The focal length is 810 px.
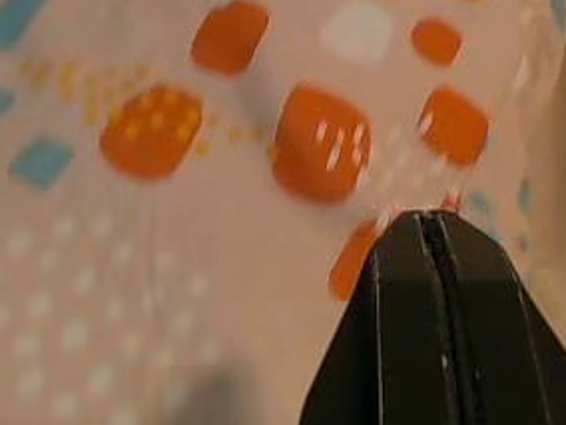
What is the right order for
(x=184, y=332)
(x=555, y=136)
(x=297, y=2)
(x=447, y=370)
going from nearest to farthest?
(x=447, y=370), (x=184, y=332), (x=297, y=2), (x=555, y=136)

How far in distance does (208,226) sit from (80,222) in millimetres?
34

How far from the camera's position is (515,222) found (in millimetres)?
265

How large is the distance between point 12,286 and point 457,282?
0.16 m

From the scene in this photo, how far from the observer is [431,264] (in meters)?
0.09

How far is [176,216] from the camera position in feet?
0.76

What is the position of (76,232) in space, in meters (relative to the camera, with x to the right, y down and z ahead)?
(-0.055, 0.005, 0.227)

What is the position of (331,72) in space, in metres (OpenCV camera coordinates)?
(0.016, -0.045, 0.260)

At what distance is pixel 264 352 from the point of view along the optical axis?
216 millimetres

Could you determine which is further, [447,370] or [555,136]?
[555,136]

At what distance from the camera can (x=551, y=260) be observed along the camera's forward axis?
34.3 cm

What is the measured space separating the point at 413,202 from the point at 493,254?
154mm

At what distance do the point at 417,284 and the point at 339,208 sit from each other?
15.0cm

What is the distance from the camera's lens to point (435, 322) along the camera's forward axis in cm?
8.2

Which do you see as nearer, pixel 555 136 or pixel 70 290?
pixel 70 290

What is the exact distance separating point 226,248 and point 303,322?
0.03 m

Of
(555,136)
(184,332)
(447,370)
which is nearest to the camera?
(447,370)

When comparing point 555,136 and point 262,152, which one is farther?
point 555,136

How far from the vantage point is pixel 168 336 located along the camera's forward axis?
21.5cm

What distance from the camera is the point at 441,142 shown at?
0.863 feet

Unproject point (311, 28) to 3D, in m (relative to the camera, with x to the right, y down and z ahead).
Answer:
(0.010, -0.061, 0.267)

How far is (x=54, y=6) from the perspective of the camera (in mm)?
275

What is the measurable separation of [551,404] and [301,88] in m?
0.19
